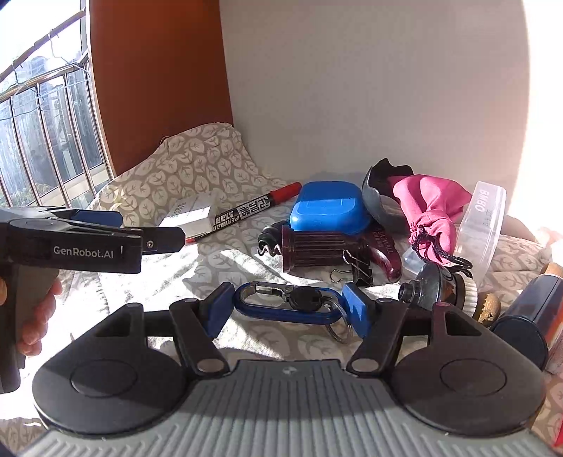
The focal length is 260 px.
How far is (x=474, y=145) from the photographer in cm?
16.9

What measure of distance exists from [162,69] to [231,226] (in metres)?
0.20

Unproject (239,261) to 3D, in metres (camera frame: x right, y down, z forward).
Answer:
(-0.036, 0.023, 0.190)

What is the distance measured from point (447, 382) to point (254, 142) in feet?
1.01

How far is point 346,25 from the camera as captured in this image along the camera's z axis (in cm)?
17.7

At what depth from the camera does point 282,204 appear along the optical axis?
258 millimetres

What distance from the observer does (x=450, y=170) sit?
0.632 feet

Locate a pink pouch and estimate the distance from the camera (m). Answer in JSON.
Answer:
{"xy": [429, 212], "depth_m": 0.142}

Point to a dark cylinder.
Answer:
[531,325]

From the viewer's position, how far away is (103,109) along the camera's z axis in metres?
0.19

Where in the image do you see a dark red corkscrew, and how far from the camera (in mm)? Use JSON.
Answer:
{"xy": [327, 251], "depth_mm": 167}

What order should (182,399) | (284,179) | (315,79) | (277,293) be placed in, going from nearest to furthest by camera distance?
(182,399) → (277,293) → (315,79) → (284,179)

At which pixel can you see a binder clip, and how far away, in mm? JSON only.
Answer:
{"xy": [355, 271], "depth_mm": 161}

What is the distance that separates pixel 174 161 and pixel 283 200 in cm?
13.7

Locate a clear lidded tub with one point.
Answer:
(482,225)

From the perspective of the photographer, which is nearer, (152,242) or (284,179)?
(152,242)

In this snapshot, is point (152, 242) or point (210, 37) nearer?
point (152, 242)

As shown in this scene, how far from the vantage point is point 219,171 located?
31.9 cm

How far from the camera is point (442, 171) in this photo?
0.650 feet

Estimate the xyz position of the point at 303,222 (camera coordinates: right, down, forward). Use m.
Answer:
(0.011, -0.006, 0.181)

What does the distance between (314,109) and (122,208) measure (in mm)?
225

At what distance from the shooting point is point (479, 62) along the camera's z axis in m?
0.13
